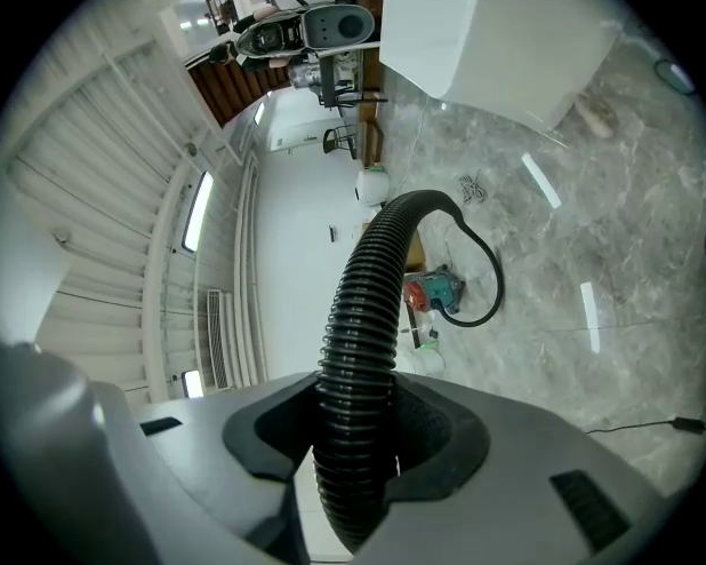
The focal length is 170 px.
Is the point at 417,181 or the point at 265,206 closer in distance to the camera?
the point at 417,181

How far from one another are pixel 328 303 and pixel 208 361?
1.855 m

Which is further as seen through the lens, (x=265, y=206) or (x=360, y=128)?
(x=265, y=206)

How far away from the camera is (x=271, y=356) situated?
243.4 cm

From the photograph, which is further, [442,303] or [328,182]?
[328,182]

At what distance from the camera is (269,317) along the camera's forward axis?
257.4cm

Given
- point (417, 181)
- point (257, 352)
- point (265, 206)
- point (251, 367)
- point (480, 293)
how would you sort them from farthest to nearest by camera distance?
point (265, 206) → point (257, 352) → point (251, 367) → point (417, 181) → point (480, 293)

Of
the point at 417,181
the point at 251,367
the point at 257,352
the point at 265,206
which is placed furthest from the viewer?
the point at 265,206

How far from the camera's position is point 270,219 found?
2.988m

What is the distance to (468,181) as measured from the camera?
949mm

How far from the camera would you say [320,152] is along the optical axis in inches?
133.84

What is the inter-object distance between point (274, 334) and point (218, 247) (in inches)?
65.10

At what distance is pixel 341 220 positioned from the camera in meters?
2.950

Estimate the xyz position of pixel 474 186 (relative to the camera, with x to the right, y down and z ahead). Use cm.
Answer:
(79.7, -63.4, 91.5)

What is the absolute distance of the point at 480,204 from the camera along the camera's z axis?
913mm

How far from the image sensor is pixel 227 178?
2.585 metres

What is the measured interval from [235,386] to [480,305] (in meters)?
2.856

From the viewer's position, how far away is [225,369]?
1.706 m

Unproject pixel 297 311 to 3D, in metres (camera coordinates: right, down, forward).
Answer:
(-0.860, 0.450, 2.591)

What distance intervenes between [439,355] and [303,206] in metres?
3.238

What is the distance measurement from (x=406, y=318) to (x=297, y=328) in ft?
5.509

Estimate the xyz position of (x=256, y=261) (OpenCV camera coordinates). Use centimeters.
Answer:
(-168.8, -37.5, 279.5)

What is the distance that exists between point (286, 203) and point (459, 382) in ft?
12.615
